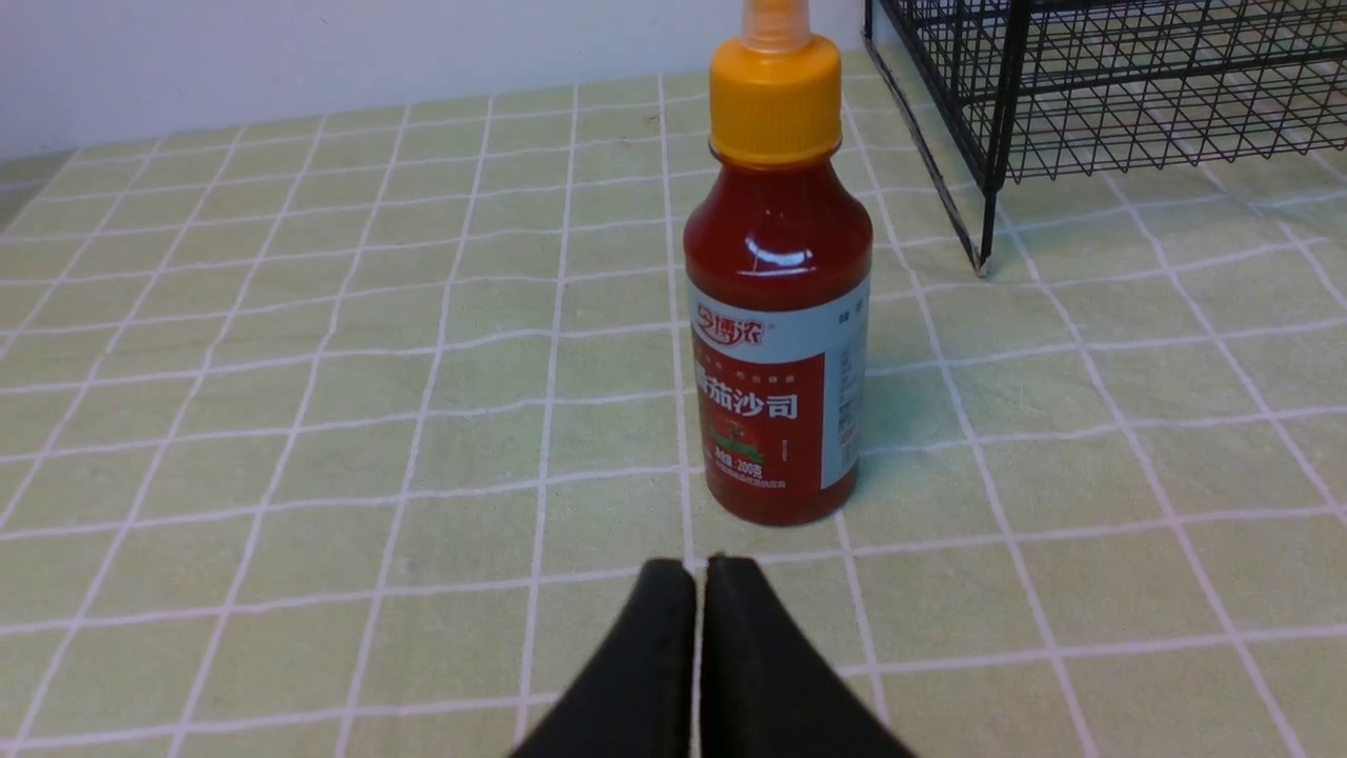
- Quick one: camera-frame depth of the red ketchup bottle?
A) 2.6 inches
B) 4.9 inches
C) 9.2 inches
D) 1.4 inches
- C)
